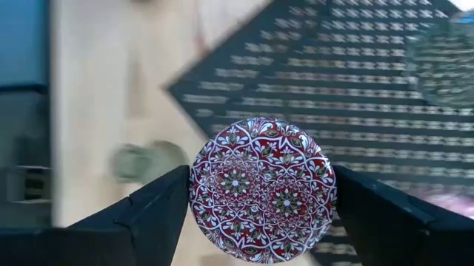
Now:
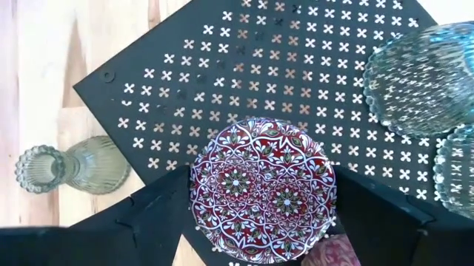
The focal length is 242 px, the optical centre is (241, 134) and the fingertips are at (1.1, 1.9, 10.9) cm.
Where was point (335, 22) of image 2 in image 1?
[373, 20]
